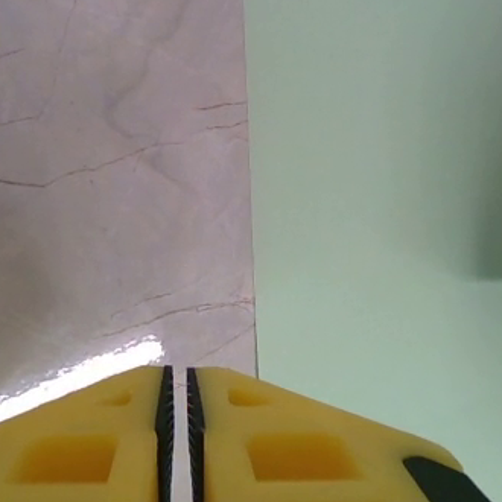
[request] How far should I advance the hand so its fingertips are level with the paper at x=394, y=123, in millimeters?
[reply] 78
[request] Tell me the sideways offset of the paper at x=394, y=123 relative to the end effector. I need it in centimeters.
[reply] right: 5.7
